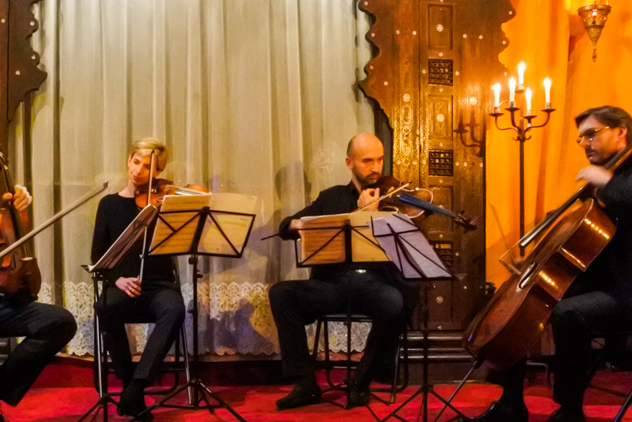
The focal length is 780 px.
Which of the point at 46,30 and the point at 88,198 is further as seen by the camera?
the point at 46,30

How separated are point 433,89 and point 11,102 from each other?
2.64 m

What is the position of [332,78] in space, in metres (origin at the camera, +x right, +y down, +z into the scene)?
(0.11, -0.87, 5.13)

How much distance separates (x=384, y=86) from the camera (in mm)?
5022

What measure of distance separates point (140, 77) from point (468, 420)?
291 cm

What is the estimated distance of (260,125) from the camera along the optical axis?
198 inches

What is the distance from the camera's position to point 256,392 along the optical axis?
4664 millimetres

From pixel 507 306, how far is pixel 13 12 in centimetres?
342

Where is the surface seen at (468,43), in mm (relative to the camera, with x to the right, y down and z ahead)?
(1006, -1098, 5124)

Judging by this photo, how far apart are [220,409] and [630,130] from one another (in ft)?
8.11

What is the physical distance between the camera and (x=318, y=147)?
5103mm

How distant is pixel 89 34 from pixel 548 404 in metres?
3.52

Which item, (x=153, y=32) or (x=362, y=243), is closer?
(x=362, y=243)

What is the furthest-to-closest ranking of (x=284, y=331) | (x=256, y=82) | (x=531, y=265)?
(x=256, y=82) → (x=284, y=331) → (x=531, y=265)

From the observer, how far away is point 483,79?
5123 mm

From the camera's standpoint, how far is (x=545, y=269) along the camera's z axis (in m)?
3.34

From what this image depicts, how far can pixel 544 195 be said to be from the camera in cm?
526

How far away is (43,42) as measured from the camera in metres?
4.91

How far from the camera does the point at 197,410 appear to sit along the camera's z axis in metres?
4.02

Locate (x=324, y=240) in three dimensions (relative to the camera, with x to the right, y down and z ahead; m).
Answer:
(0.04, 0.15, 3.95)

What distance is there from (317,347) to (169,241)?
1663 mm

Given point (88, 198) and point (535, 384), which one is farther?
point (535, 384)

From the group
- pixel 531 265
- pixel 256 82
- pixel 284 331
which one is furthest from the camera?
pixel 256 82
